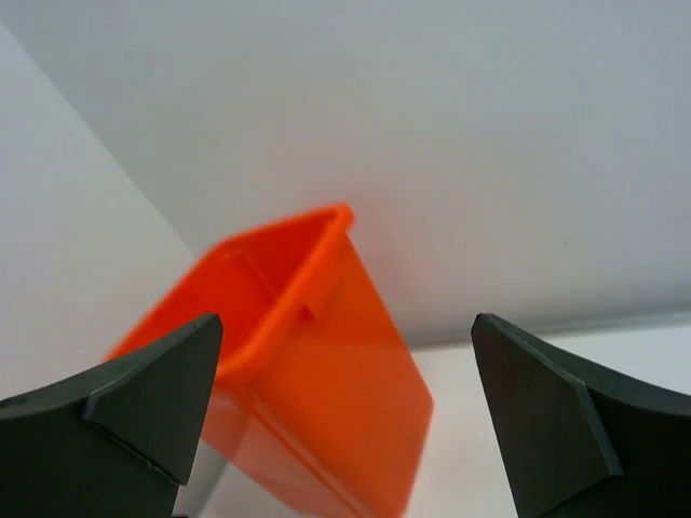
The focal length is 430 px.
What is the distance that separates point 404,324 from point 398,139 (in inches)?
15.81

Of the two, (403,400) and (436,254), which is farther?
(436,254)

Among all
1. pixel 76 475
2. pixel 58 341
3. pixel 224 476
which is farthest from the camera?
pixel 224 476

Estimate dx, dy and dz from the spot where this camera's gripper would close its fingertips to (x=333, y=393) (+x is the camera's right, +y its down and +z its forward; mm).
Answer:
(-21, 128, 343)

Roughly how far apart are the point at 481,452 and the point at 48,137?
91.8 centimetres

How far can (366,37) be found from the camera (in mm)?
565

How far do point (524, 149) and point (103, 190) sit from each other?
0.782 m

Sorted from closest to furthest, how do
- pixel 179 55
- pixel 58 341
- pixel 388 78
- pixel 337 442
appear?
pixel 337 442, pixel 388 78, pixel 179 55, pixel 58 341

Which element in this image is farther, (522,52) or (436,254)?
(436,254)

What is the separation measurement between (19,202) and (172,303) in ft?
1.165

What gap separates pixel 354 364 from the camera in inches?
21.05

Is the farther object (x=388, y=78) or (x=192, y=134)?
(x=192, y=134)

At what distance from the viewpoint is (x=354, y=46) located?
0.578 metres

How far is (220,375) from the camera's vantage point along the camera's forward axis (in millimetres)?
374

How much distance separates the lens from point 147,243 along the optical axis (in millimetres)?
903

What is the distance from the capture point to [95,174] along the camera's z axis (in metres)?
0.837

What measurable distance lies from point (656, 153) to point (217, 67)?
641 millimetres

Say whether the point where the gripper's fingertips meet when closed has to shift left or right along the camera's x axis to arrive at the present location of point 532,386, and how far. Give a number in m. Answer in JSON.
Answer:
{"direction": "right", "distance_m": 0.046}

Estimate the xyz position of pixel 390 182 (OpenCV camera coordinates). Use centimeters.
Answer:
(6.0, -13.2, 69.2)

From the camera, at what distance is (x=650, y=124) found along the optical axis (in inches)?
20.49

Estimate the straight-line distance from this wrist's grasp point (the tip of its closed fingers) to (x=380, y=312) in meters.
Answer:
0.460

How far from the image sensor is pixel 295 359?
0.443 m

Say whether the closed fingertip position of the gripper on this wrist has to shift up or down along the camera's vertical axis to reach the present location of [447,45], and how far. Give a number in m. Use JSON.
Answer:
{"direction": "up", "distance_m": 0.301}

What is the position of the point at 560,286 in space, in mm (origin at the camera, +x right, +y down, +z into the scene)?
(346, 37, 704)

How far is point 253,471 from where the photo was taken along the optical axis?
56.6 cm

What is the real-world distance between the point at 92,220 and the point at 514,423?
0.902 meters

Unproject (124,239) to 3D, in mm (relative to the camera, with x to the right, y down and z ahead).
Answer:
(-468, -52, 864)
